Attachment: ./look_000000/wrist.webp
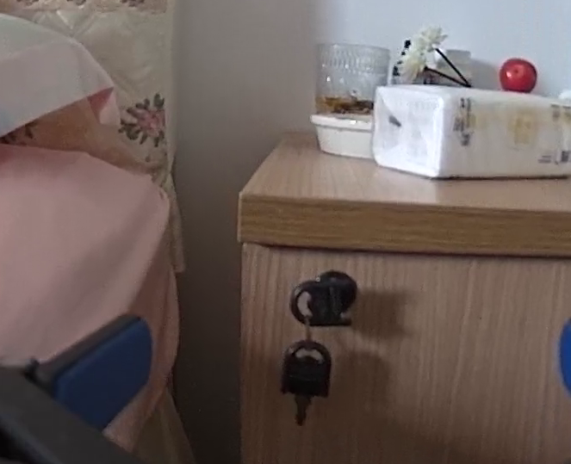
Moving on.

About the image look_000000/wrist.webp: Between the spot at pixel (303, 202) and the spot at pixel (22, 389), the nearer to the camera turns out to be the spot at pixel (22, 389).
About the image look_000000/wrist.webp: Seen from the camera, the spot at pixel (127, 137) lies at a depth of sixty-two centimetres.
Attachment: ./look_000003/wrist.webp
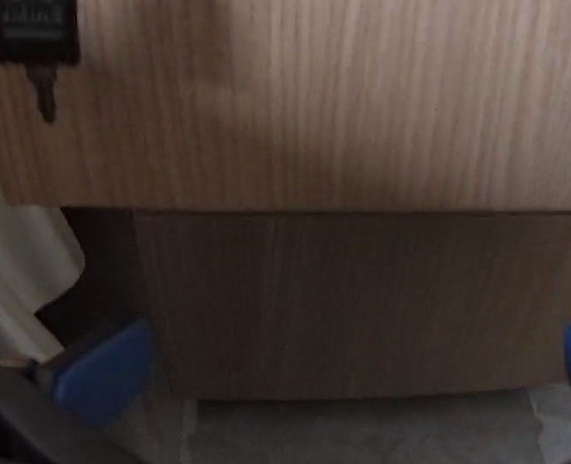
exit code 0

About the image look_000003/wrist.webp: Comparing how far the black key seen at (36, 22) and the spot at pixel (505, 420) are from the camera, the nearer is the black key seen at (36, 22).
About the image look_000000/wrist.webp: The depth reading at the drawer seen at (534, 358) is thirty-three centimetres.
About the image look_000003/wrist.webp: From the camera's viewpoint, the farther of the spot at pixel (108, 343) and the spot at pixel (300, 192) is the spot at pixel (300, 192).
